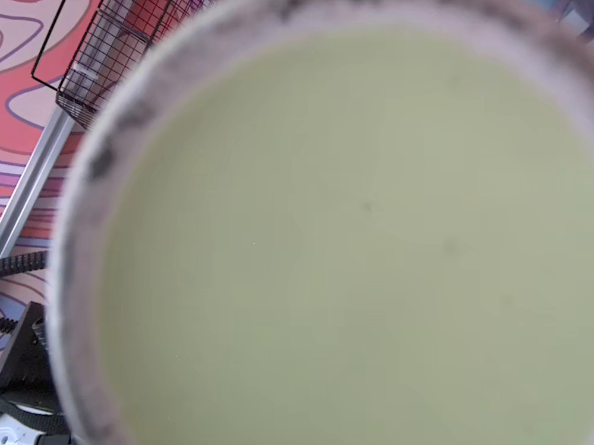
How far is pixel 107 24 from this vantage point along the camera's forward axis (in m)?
0.52

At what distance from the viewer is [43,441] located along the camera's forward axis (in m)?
0.31

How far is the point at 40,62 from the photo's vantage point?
0.52 meters

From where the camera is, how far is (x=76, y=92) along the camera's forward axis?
1.745 feet

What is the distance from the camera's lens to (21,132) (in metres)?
0.55

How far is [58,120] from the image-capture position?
0.54 meters

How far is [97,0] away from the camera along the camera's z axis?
519 mm

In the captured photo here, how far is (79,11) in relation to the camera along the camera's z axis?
51.7cm

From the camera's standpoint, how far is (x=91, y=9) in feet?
1.71
